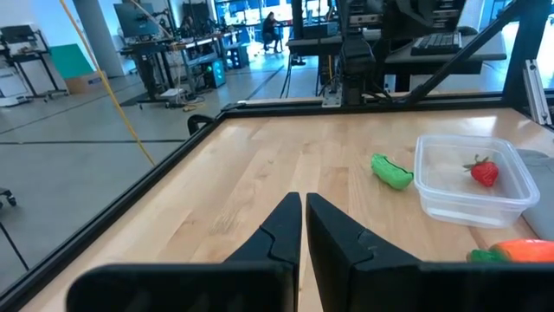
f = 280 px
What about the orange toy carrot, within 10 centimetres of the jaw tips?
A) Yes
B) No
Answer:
B)
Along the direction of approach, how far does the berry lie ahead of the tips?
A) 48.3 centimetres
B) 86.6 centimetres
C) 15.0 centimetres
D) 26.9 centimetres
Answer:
D)
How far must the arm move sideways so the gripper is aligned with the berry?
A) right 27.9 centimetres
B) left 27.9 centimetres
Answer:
A)
